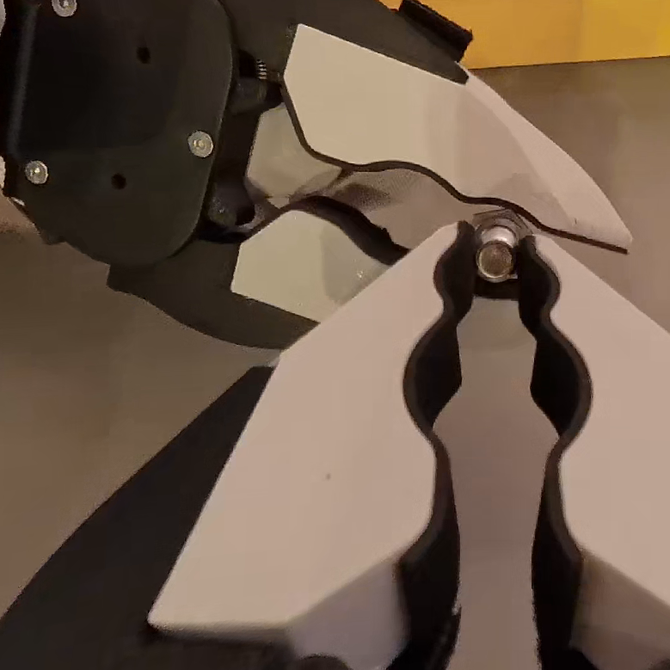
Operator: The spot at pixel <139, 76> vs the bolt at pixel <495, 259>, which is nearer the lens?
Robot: the bolt at pixel <495, 259>
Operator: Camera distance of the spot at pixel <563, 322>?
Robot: 10.0 cm
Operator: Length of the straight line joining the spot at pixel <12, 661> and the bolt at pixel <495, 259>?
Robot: 9.6 cm
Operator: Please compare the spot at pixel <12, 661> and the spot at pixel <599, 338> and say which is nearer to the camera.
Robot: the spot at pixel <12, 661>
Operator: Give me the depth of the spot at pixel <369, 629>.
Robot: 7.0 cm
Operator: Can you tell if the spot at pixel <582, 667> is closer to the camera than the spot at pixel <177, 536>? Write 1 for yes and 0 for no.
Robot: 0
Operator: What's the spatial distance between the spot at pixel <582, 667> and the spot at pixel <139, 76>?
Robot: 22.7 cm
